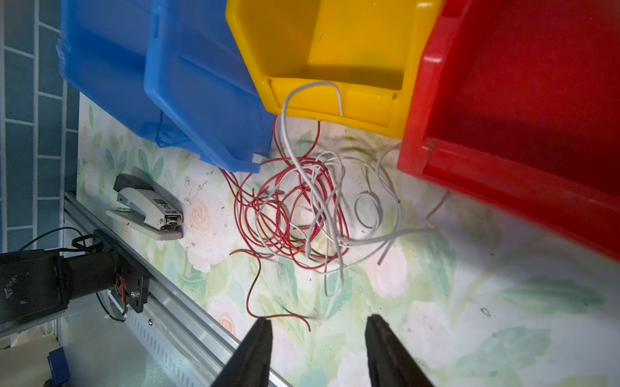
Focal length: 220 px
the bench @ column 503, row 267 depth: 5.3 inches
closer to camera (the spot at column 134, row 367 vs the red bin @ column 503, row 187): The red bin @ column 503, row 187
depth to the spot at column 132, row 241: 14.6 inches
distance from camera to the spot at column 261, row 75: 6.2 inches
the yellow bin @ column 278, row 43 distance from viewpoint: 6.3 inches
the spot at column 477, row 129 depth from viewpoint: 5.4 inches
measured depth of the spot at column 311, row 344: 8.1 inches
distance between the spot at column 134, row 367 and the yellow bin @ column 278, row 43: 20.9 inches
